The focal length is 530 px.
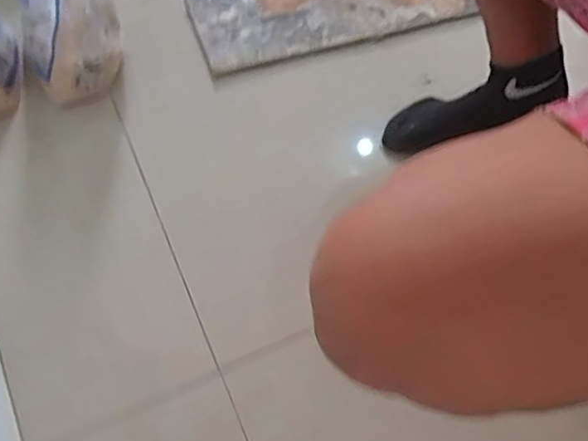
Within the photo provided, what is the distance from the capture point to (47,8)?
651 millimetres

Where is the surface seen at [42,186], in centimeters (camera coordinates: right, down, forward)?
(-31.8, -4.3, 66.5)

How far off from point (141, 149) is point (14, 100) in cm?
19.7

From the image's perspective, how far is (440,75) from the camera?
0.784 metres

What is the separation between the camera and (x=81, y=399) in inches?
22.08

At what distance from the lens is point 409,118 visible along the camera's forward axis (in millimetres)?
709

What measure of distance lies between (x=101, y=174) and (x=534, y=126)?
0.543m

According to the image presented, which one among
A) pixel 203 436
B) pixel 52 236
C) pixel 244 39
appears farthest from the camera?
pixel 244 39

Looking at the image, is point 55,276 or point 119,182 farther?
point 119,182

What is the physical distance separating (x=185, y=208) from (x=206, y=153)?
0.288 feet

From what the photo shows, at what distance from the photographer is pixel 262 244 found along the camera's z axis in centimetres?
67.6

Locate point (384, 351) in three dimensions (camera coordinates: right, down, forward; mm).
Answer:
(47, 69, 283)

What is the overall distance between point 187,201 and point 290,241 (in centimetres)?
14.5

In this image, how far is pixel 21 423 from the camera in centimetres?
53.8

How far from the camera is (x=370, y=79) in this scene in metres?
0.786

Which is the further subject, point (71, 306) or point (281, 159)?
point (281, 159)

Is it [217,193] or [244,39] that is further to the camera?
[244,39]

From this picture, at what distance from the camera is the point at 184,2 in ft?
2.724

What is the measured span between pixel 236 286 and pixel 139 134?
0.258 metres

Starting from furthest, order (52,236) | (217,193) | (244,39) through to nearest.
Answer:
1. (244,39)
2. (217,193)
3. (52,236)

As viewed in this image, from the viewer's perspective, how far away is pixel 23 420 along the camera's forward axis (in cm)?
54.0

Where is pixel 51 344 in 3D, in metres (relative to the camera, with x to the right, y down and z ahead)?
(-0.269, 0.137, 0.589)

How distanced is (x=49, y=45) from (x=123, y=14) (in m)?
0.164
